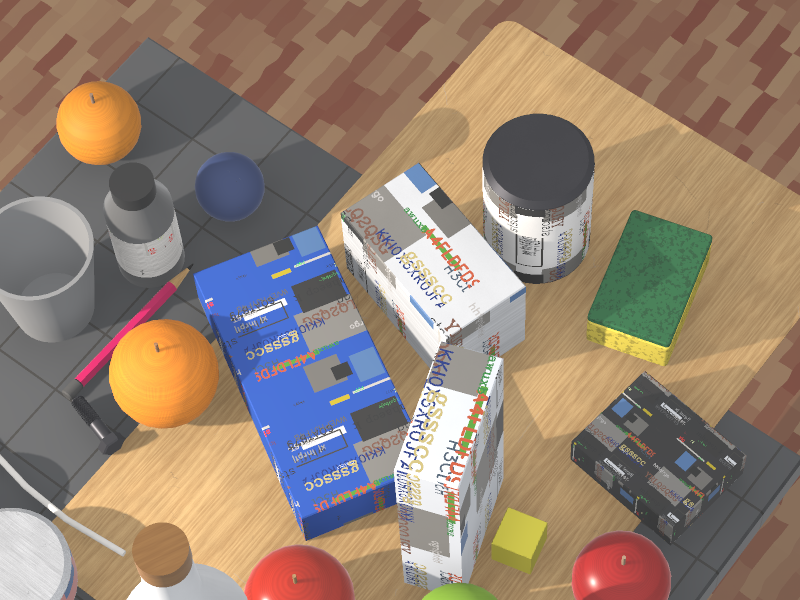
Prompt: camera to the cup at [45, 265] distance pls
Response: 1.69 meters

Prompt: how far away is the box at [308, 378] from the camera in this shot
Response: 1.61 meters

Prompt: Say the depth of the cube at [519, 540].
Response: 1.56 meters

